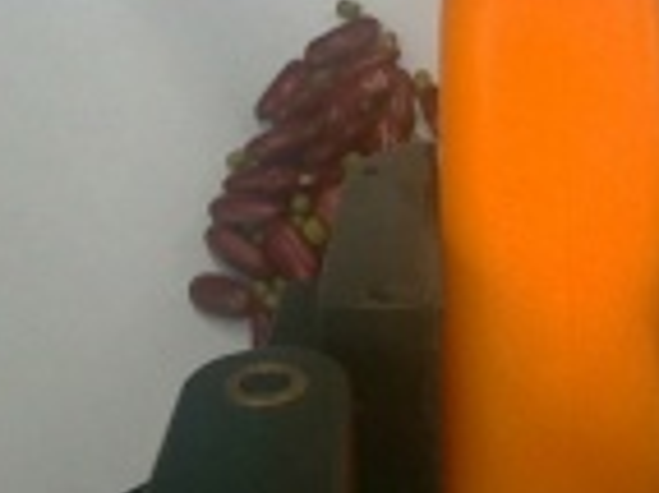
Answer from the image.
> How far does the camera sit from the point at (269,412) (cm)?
Looks like 7.1 centimeters.
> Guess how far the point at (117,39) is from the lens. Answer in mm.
It's about 229 millimeters away.
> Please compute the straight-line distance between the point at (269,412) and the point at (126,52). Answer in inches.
They're about 6.7 inches apart.
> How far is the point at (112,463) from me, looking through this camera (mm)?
Maybe 196 millimeters.
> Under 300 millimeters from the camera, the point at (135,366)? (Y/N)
Y.
